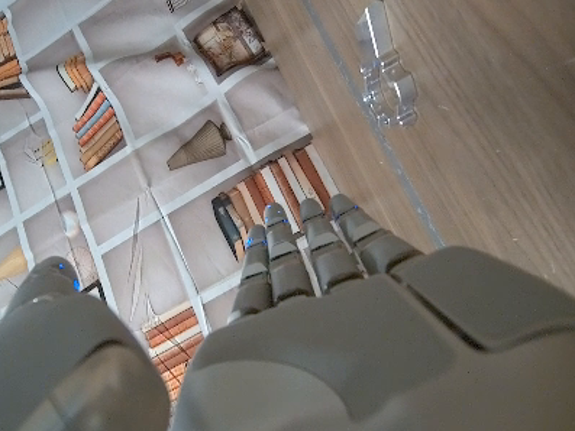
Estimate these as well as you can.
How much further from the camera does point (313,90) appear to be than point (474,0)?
Compared with point (474,0), point (313,90) is farther from the lens by 12.1 in.
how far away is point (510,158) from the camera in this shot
The image puts point (510,158) at a depth of 7.1 in.
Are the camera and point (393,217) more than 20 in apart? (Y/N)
N.
